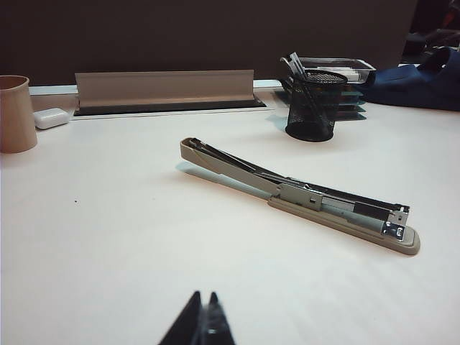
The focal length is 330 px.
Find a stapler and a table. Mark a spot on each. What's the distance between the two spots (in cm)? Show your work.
Stapler: pixel (301, 198), depth ≈ 36.7 cm
Table: pixel (108, 237), depth ≈ 32.7 cm
Difference in the image plane ≈ 20.4 cm
Depth difference = 36.7 − 32.7 = 4.0 cm
Straight-line distance = √(difference in the image plane² + depth difference²) = √(20.4² + 4.0²) = 20.8 cm
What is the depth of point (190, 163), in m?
0.462
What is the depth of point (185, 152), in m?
0.424
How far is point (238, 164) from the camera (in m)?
0.403
